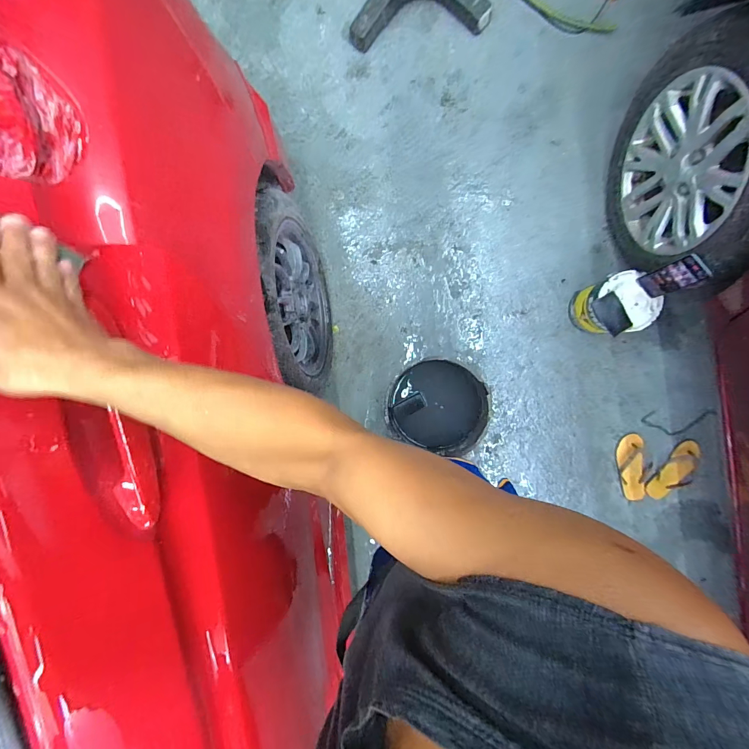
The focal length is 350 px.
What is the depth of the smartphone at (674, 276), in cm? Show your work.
Edges: (645, 291), (706, 265)
Actual size across the view ~ 17.3 cm
Apparent size = sqrt((706 - 645)**2 + (291 - 265)**2) = 66 px
Depth = focal length * actual size / apparent size = 350 * 17.3 / 66 = 91.7 cm
